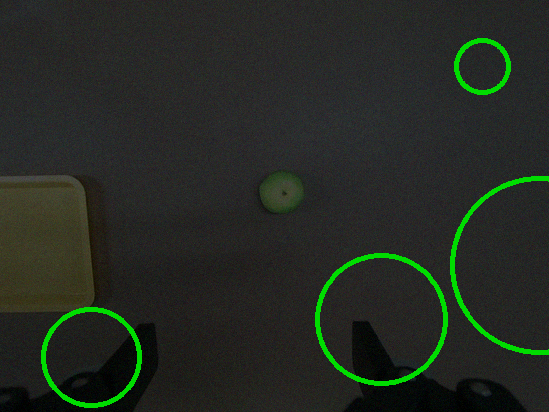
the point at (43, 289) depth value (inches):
26.1
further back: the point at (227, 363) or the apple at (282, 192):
point at (227, 363)
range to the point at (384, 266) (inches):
25.0
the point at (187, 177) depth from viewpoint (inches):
24.6
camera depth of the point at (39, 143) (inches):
24.7
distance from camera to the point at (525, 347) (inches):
25.5
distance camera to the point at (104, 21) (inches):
23.3
